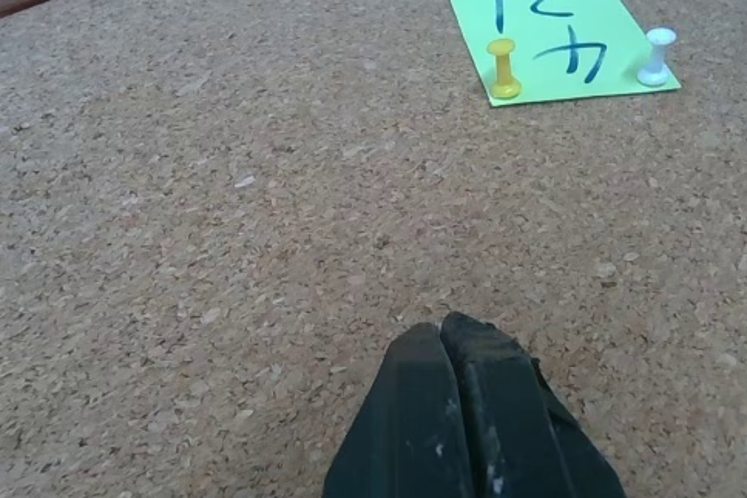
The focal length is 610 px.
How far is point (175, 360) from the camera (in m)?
0.106
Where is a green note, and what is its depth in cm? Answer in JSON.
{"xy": [559, 30], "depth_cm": 17.6}
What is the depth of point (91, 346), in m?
0.108
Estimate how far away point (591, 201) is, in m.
0.132
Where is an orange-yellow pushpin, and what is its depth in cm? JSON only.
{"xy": [505, 68], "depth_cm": 15.1}
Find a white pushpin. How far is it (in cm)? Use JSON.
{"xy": [655, 59], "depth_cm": 15.4}
